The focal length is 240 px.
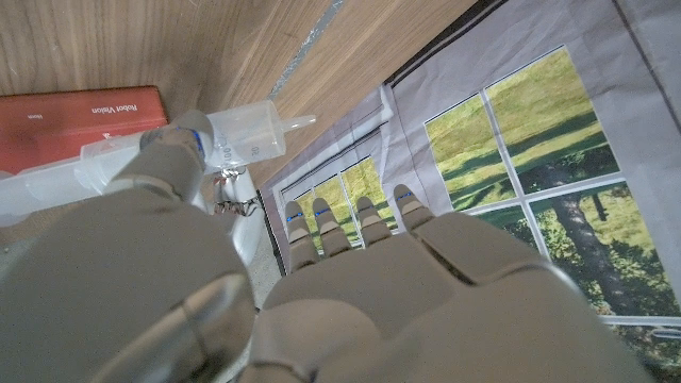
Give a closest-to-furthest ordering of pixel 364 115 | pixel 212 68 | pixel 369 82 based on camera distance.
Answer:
1. pixel 212 68
2. pixel 369 82
3. pixel 364 115

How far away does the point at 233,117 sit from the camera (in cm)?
20.8

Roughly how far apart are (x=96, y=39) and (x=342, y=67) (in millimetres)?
337

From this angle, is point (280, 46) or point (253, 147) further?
point (280, 46)

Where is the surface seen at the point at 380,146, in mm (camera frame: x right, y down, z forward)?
(112, -115, 589)

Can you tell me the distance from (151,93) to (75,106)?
7.8 cm

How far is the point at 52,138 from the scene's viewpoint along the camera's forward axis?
27.5 cm

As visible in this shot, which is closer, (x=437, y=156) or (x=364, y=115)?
(x=437, y=156)

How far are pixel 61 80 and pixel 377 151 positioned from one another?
0.527 meters

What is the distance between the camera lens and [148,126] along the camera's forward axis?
0.322 meters

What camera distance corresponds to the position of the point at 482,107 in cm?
43.1

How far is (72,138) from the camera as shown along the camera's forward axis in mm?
285

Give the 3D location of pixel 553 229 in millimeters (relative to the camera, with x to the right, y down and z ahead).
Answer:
(354, 48, 386)

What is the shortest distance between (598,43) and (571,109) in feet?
0.265

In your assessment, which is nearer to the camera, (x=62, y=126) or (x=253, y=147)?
(x=253, y=147)

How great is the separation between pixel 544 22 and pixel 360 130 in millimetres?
374

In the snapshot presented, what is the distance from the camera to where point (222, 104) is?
1.357 feet

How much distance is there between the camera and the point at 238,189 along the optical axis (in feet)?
0.894

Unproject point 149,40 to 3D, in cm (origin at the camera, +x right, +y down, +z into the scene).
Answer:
(-20.6, -15.9, 26.4)

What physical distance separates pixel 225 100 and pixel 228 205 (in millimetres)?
210

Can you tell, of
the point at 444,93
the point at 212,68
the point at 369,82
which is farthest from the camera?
the point at 369,82

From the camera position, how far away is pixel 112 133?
0.306 m

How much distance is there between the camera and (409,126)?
53.4cm
